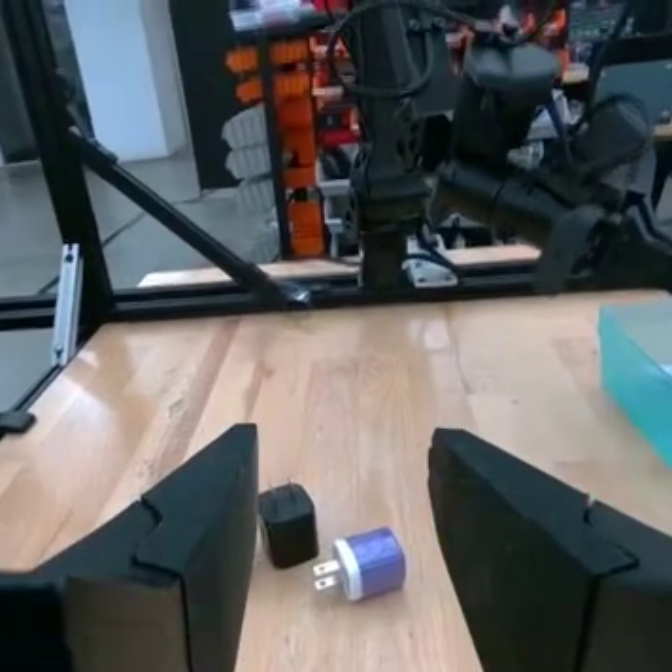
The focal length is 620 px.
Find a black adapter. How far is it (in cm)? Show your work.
Location: (285, 503)
Endpoints: (282, 486), (295, 565)
Size in the image = sqrt((295 - 282)^2 + (565 - 486)^2) = 80 px
Actual size ≈ 4.8 cm
Depth = focal length * actual size / size in the image = 620 * 4.8 / 80 = 37.2 cm
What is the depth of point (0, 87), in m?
4.732
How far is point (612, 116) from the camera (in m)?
0.414
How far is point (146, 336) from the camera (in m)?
0.721
